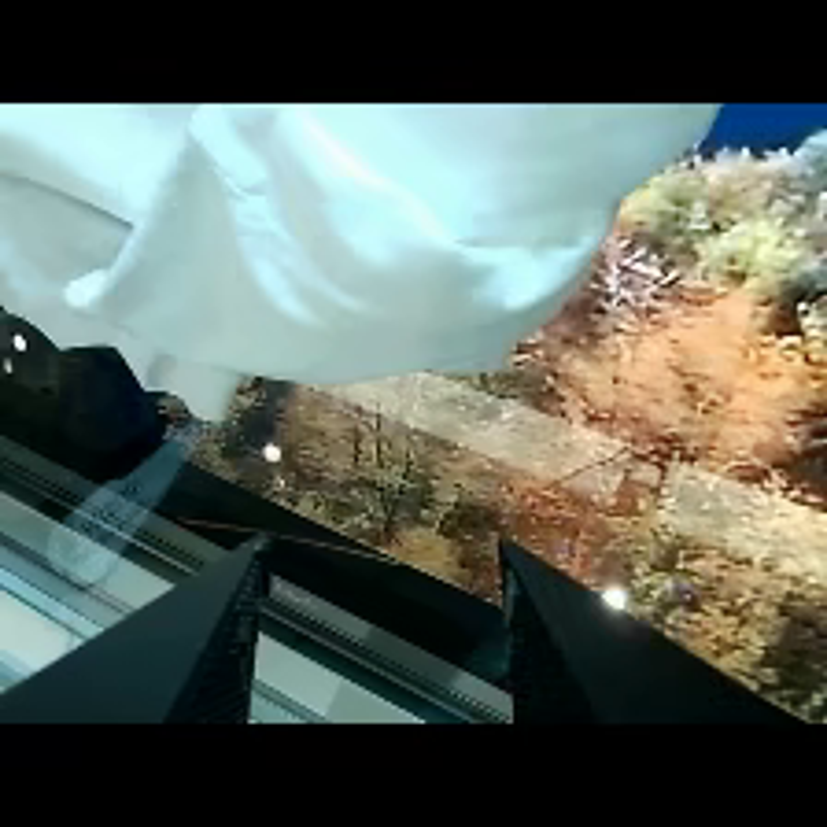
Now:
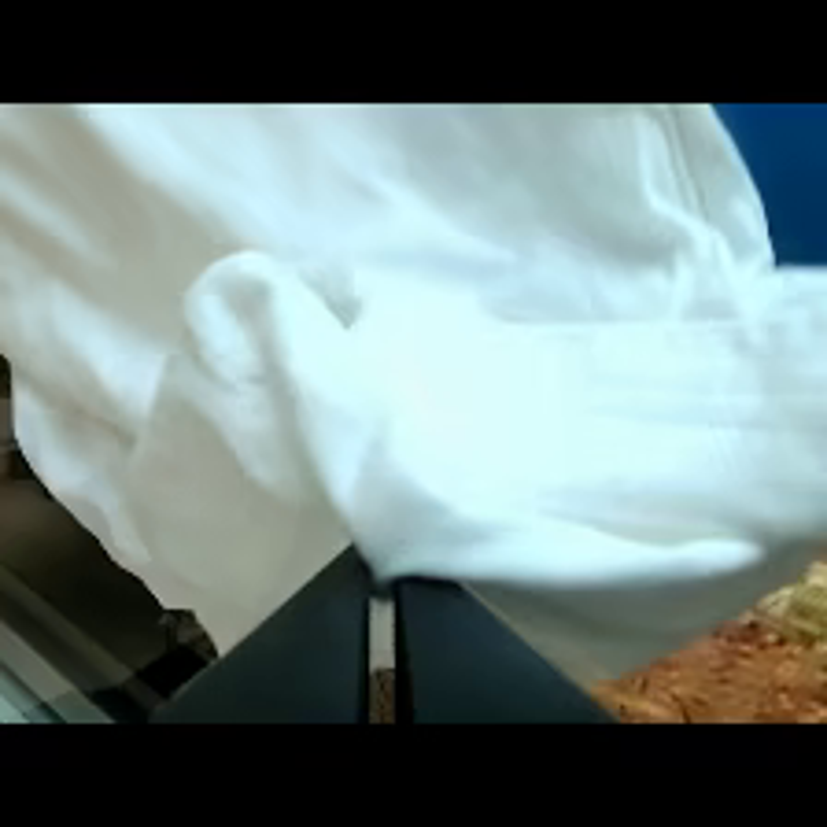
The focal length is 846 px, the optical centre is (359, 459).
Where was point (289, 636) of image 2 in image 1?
on the gripper
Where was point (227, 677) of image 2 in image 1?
on the gripper
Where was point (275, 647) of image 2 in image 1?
on the gripper
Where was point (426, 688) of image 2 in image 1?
on the gripper
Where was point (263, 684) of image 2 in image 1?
on the gripper
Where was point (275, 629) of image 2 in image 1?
on the gripper
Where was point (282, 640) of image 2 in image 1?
on the gripper
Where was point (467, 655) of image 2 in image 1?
on the gripper
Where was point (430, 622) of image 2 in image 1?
on the gripper
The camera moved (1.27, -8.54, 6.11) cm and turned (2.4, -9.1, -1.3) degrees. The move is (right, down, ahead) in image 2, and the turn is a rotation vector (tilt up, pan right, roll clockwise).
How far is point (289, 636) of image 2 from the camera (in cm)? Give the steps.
In image 1: it moves with the camera, so can't triangulate
Estimated depth ≈ 12.0 cm
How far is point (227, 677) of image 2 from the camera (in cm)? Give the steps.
In image 1: it moves with the camera, so can't triangulate
Estimated depth ≈ 10.9 cm
